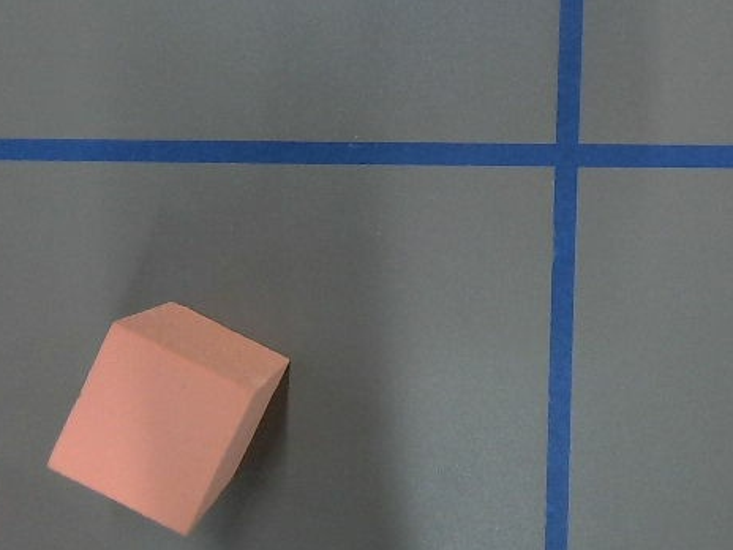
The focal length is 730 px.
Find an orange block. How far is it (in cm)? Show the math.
Position in the image: (160, 427)
Edges: (122, 502), (212, 321)
Apparent span = √((212 - 122)² + (502 - 321)²) = 202 px
Actual span ≈ 8.2 cm
Depth = focal length · actual span / apparent span = 730 · 8.2 / 202 = 29.6 cm
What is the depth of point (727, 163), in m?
0.320
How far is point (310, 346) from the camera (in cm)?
33.4
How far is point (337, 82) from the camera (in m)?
0.327
